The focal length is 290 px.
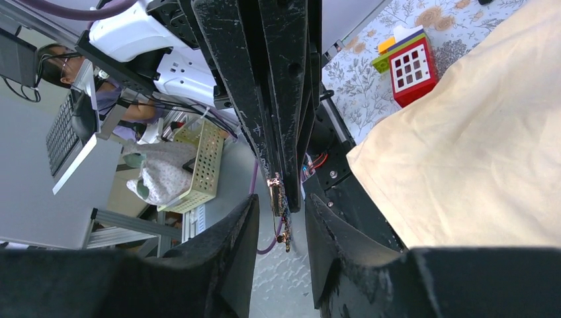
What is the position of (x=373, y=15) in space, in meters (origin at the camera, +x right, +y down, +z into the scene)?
(0.201, -0.327, 0.634)

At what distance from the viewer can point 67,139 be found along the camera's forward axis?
682 mm

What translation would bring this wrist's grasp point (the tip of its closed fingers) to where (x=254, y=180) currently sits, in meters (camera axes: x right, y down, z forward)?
(-0.068, 0.025, 0.530)

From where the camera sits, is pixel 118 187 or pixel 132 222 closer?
pixel 132 222

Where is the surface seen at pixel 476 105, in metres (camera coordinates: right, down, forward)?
(0.265, -0.077, 0.387)

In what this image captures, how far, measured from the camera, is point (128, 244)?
88.03 inches

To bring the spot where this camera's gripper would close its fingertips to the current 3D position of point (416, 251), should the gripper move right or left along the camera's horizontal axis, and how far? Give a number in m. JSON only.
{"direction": "right", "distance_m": 0.016}

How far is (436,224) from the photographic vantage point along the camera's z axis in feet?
1.21

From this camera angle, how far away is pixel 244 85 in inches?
5.92

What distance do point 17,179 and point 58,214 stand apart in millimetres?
324

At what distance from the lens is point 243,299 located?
96 mm

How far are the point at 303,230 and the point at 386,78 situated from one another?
1.042 ft

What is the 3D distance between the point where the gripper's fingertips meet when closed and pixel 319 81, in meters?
0.09

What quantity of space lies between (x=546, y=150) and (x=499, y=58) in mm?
148

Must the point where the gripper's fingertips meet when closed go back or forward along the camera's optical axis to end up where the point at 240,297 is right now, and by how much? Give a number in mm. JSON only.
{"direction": "back", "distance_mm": 62}

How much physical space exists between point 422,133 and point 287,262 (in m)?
0.32

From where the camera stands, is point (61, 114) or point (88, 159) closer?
point (61, 114)

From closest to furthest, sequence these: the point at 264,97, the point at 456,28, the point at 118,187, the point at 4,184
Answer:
the point at 264,97 < the point at 456,28 < the point at 4,184 < the point at 118,187

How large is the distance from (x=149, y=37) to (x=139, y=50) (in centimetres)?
5.1

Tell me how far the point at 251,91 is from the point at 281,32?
0.109 feet

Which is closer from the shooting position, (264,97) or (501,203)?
(264,97)

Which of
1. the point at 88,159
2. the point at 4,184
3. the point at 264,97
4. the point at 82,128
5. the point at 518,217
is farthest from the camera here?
the point at 88,159

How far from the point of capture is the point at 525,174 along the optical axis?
1.054 ft

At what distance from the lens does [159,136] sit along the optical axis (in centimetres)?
127.2

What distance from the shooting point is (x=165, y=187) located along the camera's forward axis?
2.567 feet

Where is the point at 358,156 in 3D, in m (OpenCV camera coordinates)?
(0.128, -0.011, 0.487)

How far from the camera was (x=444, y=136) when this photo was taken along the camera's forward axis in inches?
15.94
